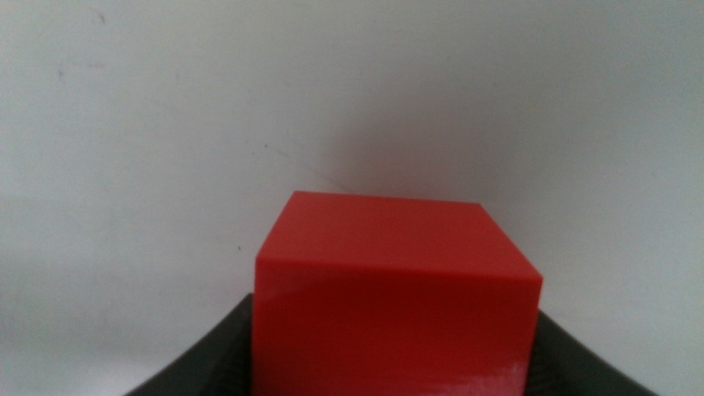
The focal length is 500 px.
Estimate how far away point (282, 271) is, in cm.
9.0
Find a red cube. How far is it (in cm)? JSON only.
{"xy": [384, 292], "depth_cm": 9.0}
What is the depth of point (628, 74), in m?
0.134
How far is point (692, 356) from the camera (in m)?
0.152
